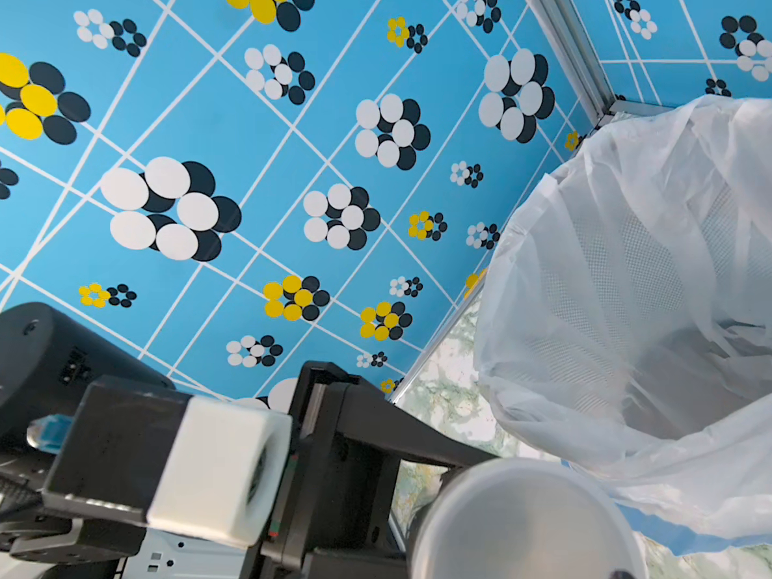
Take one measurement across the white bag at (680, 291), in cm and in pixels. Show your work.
Real size ≈ 25.9 cm
Opposite edges: (648, 118), (726, 538)
Apparent size = √((726 − 648)² + (538 − 118)²) = 427 px
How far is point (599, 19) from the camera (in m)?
0.62
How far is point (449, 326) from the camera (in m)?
0.77
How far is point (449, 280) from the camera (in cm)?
81.3
